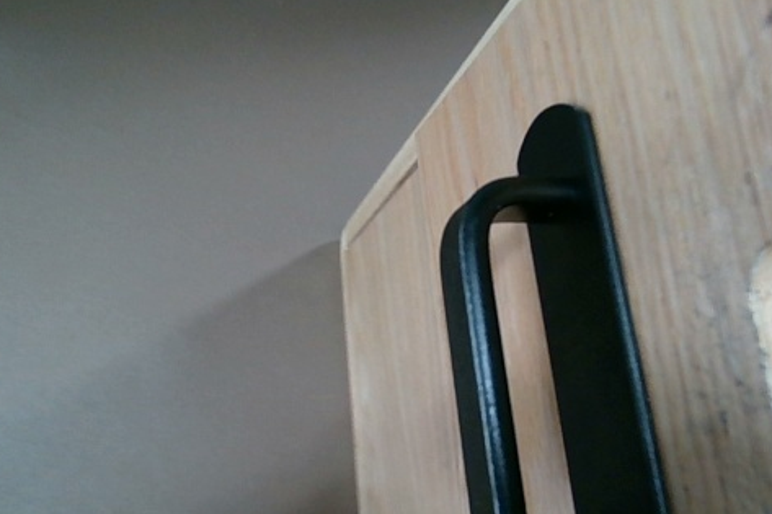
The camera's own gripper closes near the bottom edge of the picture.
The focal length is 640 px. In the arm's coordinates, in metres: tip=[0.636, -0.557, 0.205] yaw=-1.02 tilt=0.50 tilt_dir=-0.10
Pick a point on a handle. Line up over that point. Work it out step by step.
Handle: pixel (475, 394)
Going straight down, the gripper lands at: (238, 477)
Gap right in the image ≈ 0.019 m
Gap up in the image ≈ 0.025 m
Image right, in the arm's axes = (cos(yaw), sin(yaw)) = (cos(-1.02), sin(-1.02)) = (0.523, -0.852)
Image up, in the arm's axes = (-sin(yaw), cos(yaw)) = (0.852, 0.523)
Move = gap right × image right + gap up × image up = 0.019 × (0.523, -0.852) + 0.025 × (0.852, 0.523) = (0.031, -0.003) m
New position = tip + move = (0.636, -0.557) + (0.031, -0.003) = (0.667, -0.560) m
Length of the move = √(0.031² + (-0.003)²) = 0.031 m
Already lined up (within 0.02 m)? 0.031 ≥ 0.02, so no
